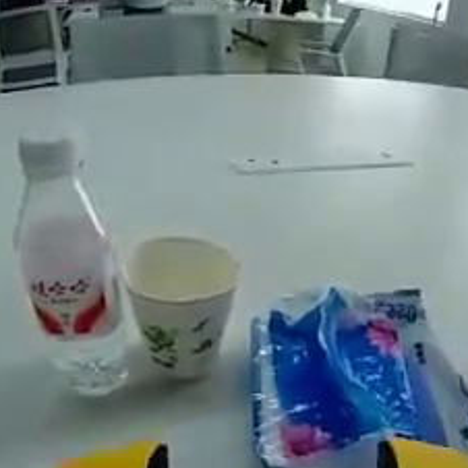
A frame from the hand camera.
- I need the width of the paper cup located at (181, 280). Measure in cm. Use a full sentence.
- A grasp on the paper cup located at (181, 280) requires a jaw opening of about 5.9 cm.
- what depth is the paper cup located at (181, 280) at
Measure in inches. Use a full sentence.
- The estimated depth of the paper cup located at (181, 280) from the camera is 11.5 in.
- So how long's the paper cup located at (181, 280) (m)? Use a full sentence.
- Measured end to end, the paper cup located at (181, 280) is approximately 0.096 m.
